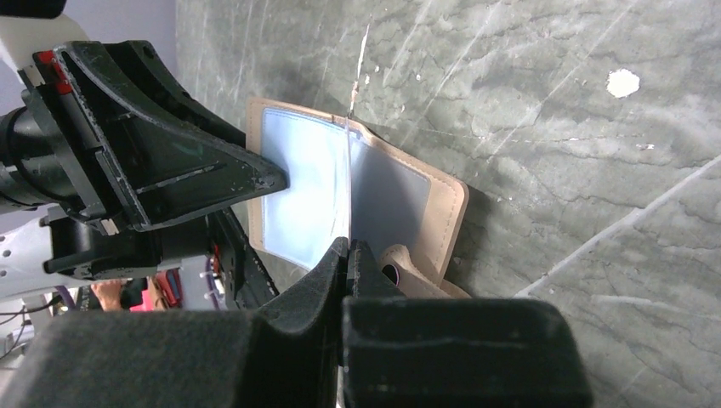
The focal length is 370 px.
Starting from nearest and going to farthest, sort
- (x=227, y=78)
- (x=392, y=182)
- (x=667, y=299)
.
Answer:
(x=667, y=299) → (x=392, y=182) → (x=227, y=78)

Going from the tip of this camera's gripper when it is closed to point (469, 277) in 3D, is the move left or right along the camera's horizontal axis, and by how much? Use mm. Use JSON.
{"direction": "right", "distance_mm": 45}

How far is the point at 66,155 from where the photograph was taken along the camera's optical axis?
0.621ft

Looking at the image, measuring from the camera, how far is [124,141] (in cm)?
19.4

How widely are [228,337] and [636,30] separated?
11.1cm

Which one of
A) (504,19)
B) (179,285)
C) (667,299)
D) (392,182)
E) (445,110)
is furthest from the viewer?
(179,285)

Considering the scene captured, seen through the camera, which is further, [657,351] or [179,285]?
[179,285]

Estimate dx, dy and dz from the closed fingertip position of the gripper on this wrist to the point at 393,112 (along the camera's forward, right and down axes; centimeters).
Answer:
(1.8, 1.7, -5.9)

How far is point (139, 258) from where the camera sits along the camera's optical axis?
0.371 m

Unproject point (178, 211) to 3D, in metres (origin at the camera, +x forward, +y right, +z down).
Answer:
(0.216, -0.111, 0.005)

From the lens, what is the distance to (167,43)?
56.8cm

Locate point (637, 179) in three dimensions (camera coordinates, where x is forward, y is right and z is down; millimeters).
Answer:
(93, 68, -6)

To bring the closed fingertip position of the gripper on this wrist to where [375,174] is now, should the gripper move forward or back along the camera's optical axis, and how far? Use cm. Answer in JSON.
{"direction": "forward", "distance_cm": 2.4}

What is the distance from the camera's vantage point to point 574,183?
10.5 cm

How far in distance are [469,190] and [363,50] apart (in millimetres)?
91

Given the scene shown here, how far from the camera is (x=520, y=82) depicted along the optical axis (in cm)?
11.5

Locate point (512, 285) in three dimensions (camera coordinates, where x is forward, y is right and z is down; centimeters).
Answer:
(12.6, 5.0, 2.8)

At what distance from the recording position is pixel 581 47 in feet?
0.328

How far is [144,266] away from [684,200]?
16.82 inches

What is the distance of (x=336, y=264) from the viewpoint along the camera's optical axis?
0.110 meters

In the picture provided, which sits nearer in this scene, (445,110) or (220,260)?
(445,110)

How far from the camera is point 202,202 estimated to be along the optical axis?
0.217 m

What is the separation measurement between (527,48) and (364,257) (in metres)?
0.082

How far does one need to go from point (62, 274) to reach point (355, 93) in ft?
1.123

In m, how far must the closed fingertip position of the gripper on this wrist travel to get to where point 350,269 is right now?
0.042

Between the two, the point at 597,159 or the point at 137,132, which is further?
the point at 137,132

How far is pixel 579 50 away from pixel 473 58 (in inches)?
1.43
